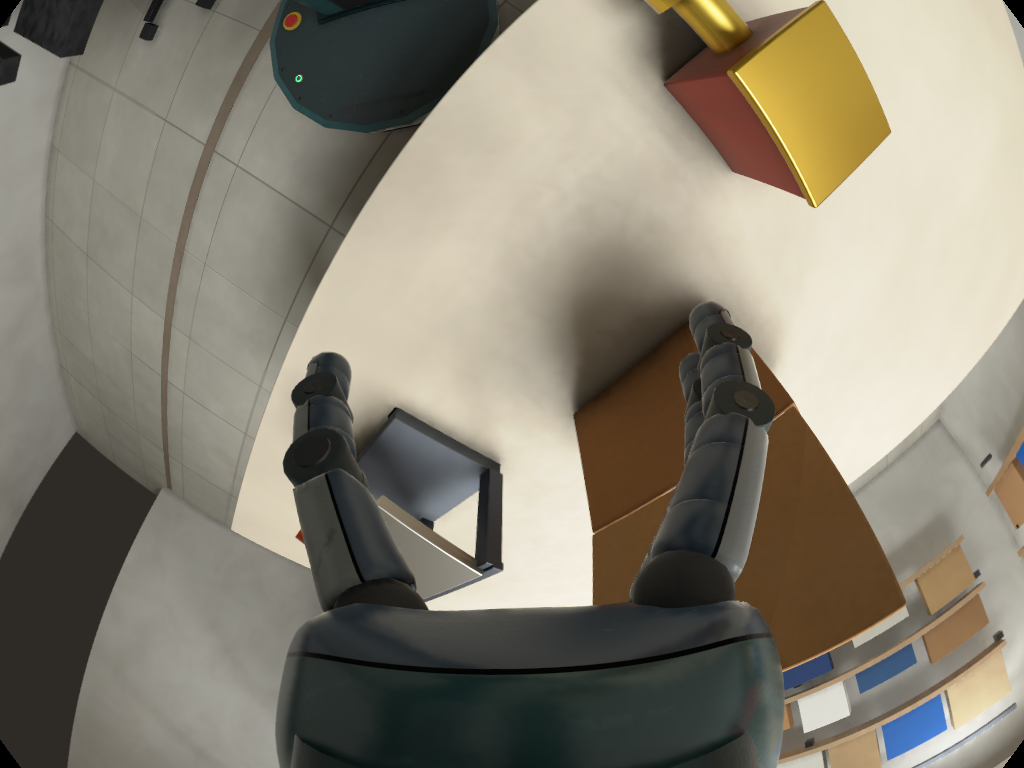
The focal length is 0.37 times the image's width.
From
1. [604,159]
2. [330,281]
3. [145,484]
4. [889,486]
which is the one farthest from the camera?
[145,484]

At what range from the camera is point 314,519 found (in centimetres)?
6.4

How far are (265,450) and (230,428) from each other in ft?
5.31

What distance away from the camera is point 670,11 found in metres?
0.15

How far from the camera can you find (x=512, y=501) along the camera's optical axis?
48.8 centimetres

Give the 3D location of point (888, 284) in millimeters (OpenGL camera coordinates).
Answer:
(442, 117, -271)

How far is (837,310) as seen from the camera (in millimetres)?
299

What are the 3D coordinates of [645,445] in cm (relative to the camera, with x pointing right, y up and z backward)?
(10.6, -4.9, -28.4)

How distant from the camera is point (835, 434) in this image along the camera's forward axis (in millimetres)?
427

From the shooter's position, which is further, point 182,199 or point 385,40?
point 182,199

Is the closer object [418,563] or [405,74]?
[418,563]

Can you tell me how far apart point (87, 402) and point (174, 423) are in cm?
118.2

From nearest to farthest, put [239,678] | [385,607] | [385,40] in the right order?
[385,607] < [385,40] < [239,678]

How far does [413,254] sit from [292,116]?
3.314ft

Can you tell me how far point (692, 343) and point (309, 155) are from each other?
113.6 cm

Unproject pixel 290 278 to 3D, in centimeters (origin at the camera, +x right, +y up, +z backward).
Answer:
(-76.2, 36.3, -110.4)

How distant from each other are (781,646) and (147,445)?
314.9cm

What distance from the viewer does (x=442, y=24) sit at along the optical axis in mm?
504

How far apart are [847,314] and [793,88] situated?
31.3 cm

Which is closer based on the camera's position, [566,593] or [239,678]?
[566,593]

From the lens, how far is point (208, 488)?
6.481 ft

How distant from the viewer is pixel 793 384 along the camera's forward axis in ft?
1.20

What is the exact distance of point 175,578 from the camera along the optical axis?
1729mm
